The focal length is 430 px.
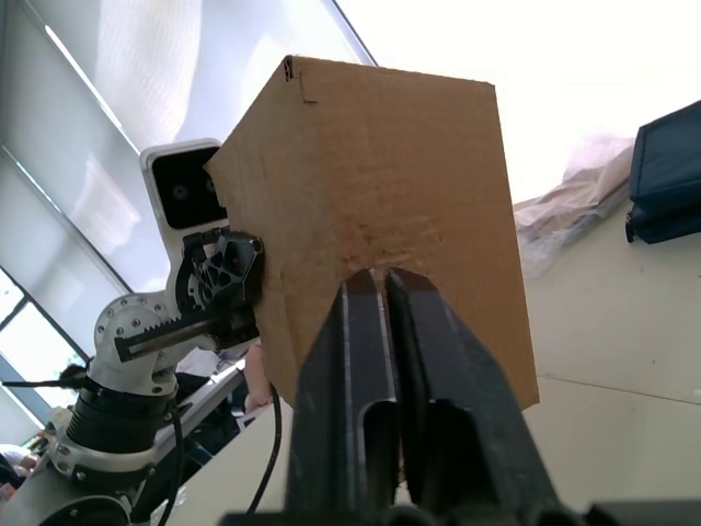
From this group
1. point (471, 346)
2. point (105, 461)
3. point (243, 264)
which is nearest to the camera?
point (471, 346)

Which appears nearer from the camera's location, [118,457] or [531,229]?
[118,457]

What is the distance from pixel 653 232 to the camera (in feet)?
1.380

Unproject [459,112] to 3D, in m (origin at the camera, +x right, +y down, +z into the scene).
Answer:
(0.032, -0.043, 0.125)

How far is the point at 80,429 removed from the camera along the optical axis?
26.8 centimetres

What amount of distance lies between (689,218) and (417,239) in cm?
41.0

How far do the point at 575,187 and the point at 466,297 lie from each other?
55.5 centimetres

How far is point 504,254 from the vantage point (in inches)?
5.26

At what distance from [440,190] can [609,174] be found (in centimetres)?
53.1

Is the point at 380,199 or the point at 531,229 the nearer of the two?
the point at 380,199

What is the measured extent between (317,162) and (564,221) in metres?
0.520

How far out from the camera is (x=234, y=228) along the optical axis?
0.174 meters

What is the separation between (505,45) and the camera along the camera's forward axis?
0.798 meters

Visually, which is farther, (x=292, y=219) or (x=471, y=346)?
(x=292, y=219)

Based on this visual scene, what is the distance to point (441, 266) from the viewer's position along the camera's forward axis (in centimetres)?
12.1

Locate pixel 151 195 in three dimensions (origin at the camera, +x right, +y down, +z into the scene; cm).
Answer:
(-10.0, -3.2, 21.5)

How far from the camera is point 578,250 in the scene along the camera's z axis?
0.504 m

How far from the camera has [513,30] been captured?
0.775 metres

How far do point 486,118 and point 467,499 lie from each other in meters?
0.107

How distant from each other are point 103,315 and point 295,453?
0.833 feet

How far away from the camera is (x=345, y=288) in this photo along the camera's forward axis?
0.091m

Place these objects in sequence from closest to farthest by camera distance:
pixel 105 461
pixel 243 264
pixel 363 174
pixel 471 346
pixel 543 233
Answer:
pixel 471 346, pixel 363 174, pixel 243 264, pixel 105 461, pixel 543 233

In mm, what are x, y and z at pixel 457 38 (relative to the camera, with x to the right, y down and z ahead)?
(217, -445, 849)
